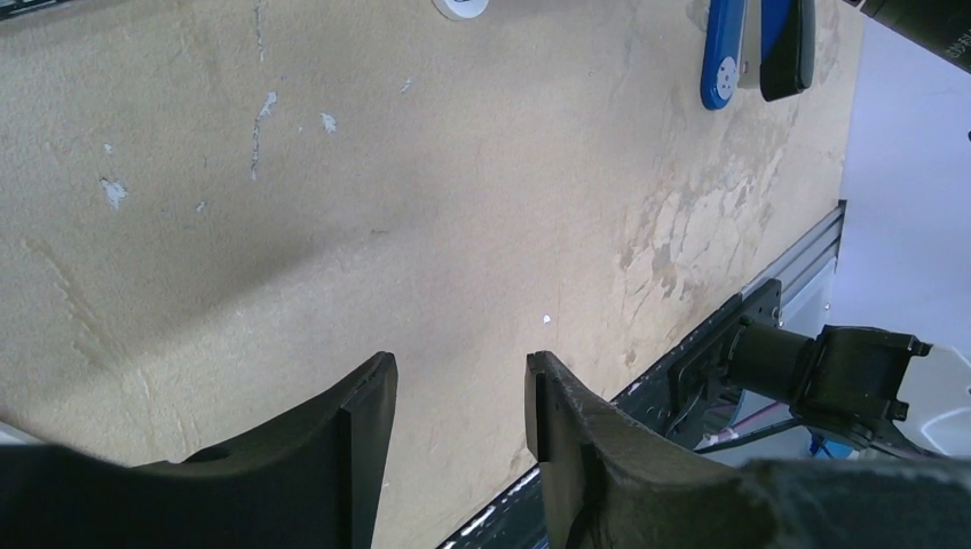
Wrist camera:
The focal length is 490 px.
Query: fingertips to the stapler, forward component along the gripper's axis only?
Result: 246 mm.
Query: how far left or right do the fingers have to go to be in line with the stapler
Result: Right 181 mm.
